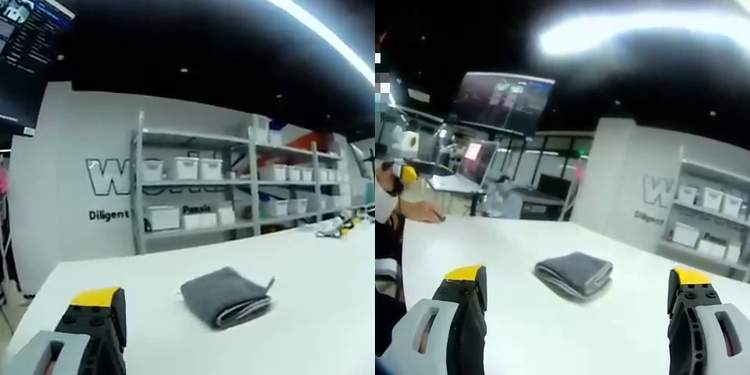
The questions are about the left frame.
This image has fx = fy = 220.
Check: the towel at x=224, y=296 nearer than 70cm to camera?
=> yes
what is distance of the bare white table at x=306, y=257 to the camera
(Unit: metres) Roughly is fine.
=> 0.77
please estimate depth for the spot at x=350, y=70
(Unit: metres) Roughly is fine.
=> 2.22
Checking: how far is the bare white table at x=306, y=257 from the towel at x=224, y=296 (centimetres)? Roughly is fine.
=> 53
